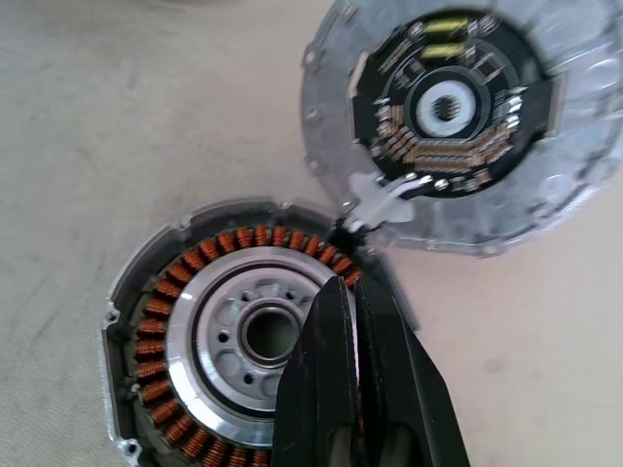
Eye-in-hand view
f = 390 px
Check whether the distance from the camera to the motor housing at (186, 322) is below 180 mm.
(1) Yes
(2) No
(1) Yes
How far apart are pixel (174, 213) and the motor housing at (186, 322) in real space, point to point?
(1) 95 mm
(2) 54 mm
(2) 54 mm
Find the distance between pixel (174, 213) and the camera.
(1) 144 mm
(2) 81 mm
(1) 144 mm
State how much farther from the camera pixel (154, 40) is than pixel (410, 341).
(1) 121 mm
(2) 221 mm
(1) 121 mm
Work out how far pixel (504, 361) is from the camera's viewpoint.
(1) 143 mm
(2) 72 mm
(1) 143 mm
Looking from the camera, how much further away is pixel (18, 54) than pixel (424, 91)?
(1) 59 mm
(2) 88 mm
(1) 59 mm
